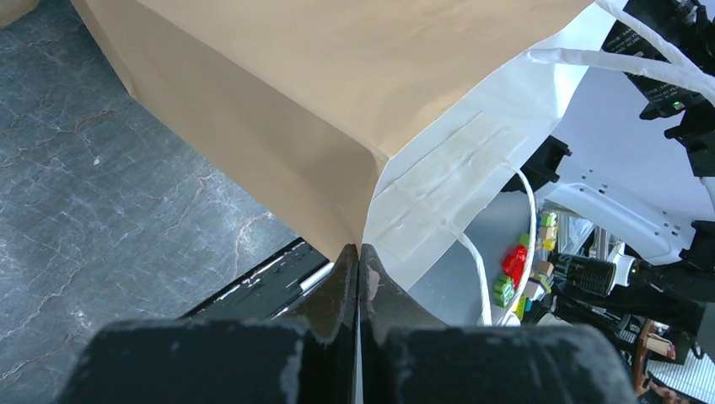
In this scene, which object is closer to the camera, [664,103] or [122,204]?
[122,204]

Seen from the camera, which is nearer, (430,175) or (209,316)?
(430,175)

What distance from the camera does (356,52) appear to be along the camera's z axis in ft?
0.385

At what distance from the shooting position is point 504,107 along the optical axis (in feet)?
0.872

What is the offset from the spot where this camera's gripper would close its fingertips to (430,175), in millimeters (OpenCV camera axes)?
(48, -38, 99)

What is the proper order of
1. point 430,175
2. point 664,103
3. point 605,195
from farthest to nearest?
point 605,195, point 664,103, point 430,175

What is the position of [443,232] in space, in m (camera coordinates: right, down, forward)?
(0.053, 0.020, 0.241)

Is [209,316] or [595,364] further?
[209,316]

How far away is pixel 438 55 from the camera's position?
11.8cm

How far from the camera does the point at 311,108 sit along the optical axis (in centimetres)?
10.8

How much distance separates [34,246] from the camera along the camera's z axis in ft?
0.877

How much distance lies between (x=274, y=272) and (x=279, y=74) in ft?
1.077

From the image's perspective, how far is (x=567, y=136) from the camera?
0.780 metres

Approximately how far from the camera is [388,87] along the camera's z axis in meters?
0.110

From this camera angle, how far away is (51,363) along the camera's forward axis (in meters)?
0.289

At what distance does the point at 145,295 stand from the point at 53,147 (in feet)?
0.465

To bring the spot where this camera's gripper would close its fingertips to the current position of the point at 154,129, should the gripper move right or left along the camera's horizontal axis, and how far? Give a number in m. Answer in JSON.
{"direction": "left", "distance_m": 0.174}

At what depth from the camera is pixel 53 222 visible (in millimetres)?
272

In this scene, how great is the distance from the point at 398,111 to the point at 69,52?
282mm

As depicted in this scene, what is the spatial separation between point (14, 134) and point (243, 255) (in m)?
0.203

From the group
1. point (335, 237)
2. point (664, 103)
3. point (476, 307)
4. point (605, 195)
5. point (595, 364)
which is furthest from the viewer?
point (476, 307)

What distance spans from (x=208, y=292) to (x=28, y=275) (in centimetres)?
13.9

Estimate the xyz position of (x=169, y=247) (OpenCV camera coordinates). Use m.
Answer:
(-0.177, 0.041, 0.331)

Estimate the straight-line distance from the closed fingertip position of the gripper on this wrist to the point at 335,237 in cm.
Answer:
1.0

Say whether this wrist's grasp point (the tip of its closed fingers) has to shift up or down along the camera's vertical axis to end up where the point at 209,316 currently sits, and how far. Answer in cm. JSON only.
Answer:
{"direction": "down", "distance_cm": 9.6}

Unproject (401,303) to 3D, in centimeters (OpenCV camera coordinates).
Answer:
(0.9, 2.3, 8.5)

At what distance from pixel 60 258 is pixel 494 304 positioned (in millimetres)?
751
